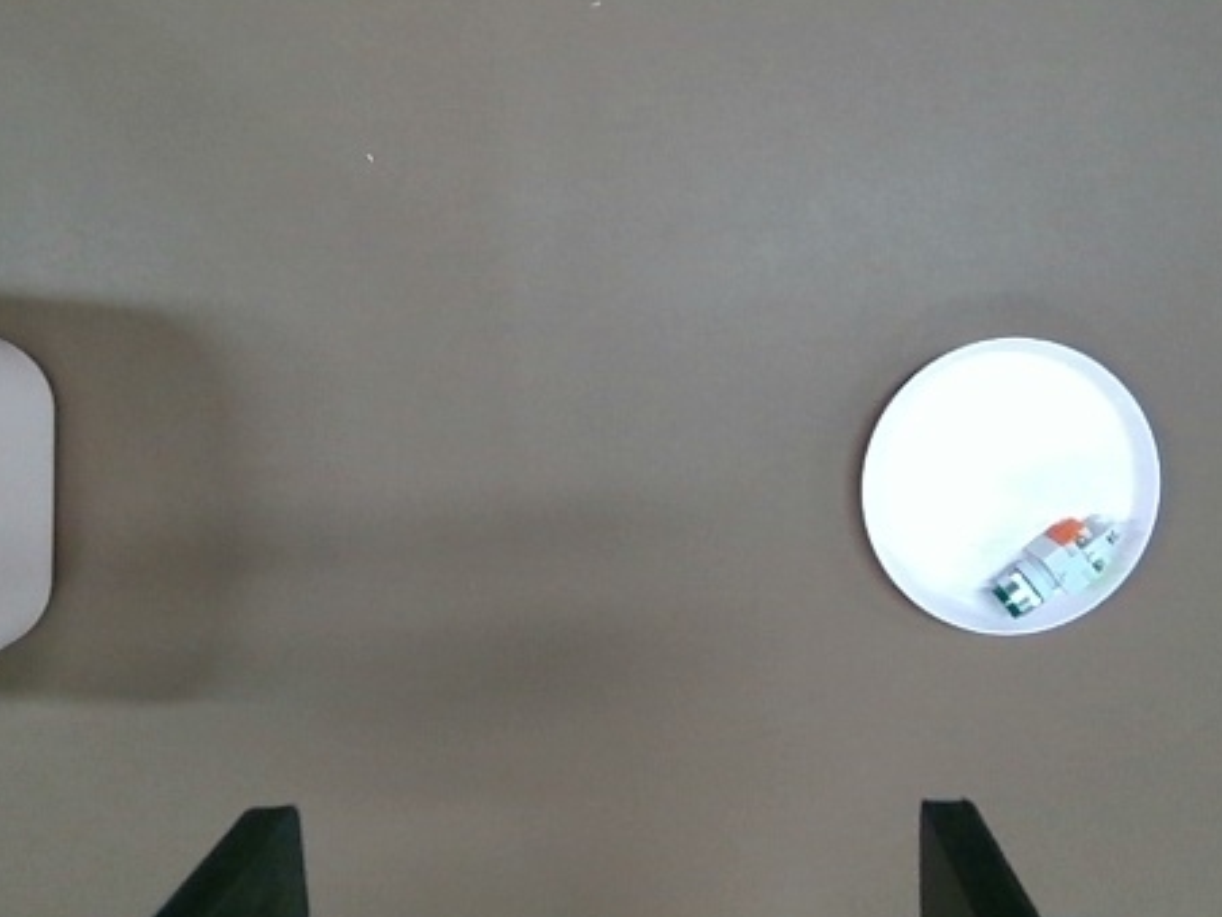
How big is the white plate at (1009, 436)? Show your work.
True size: about 18.2 cm
Opposite edges: (1011, 339), (1011, 634)
Size in the image = 634 - 339 = 295 px
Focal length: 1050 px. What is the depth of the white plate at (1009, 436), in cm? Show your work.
Distance from the camera = focal length * true size / size in the image = 1050 * 18.2 / 295 = 64.8 cm
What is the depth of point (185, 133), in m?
0.64
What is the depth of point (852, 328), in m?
0.65
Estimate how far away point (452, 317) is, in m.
0.65
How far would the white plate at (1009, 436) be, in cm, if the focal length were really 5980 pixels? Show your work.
Distance from the camera = focal length * true size / size in the image = 5980 * 18.2 / 295 = 368.9 cm
